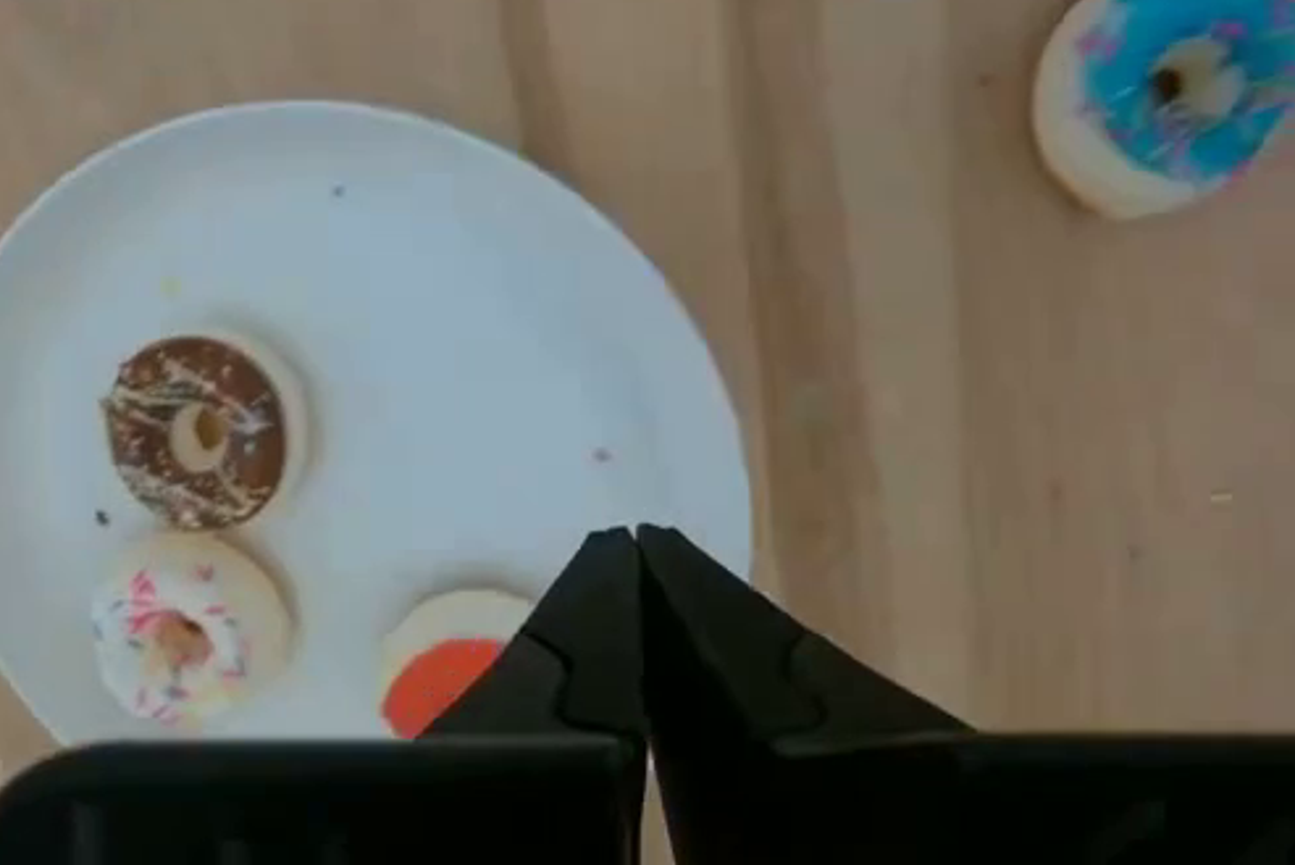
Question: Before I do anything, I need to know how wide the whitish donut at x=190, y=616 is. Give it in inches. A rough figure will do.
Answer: 2

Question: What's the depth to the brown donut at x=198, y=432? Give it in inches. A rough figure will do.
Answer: 8

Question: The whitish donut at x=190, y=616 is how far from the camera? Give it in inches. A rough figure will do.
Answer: 8

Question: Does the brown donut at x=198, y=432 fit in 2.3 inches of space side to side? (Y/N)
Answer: Y

